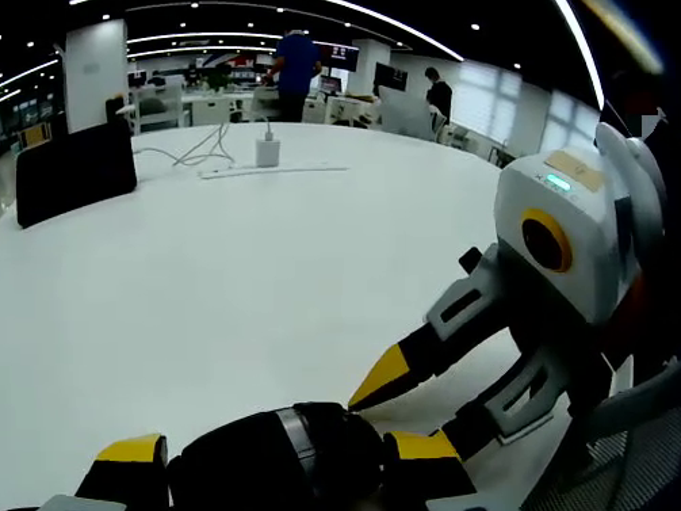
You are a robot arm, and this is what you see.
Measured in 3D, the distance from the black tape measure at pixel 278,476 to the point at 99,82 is 578.5 centimeters.
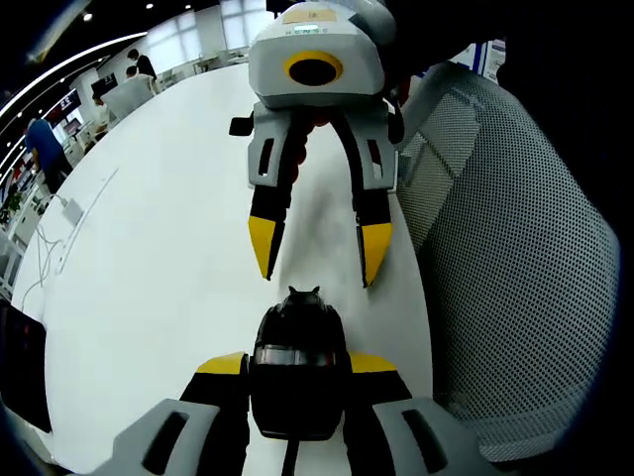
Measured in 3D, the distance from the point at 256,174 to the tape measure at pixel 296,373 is 12.4 centimeters.
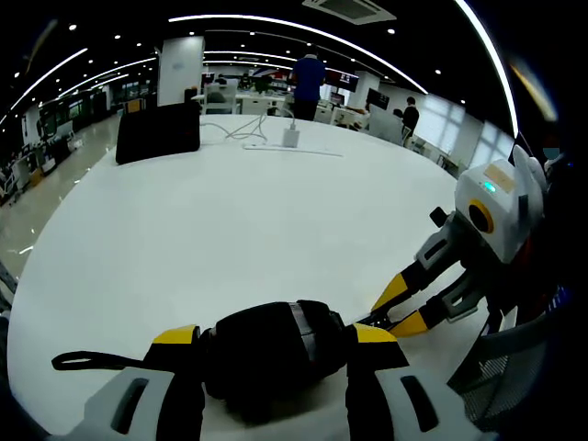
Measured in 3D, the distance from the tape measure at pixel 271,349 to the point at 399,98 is 693.1 centimeters.
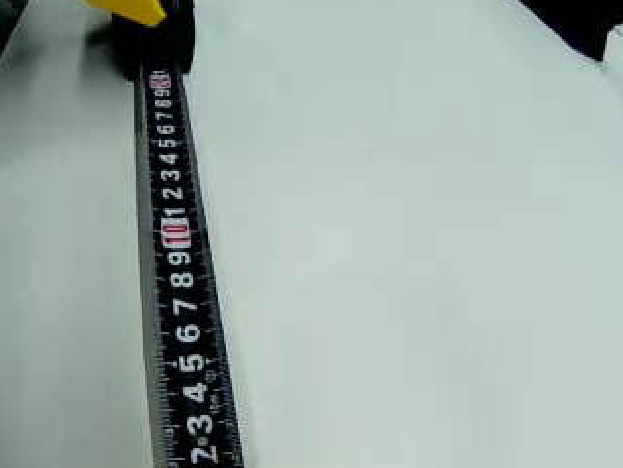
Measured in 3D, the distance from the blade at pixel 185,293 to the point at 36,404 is 6.8 centimeters.
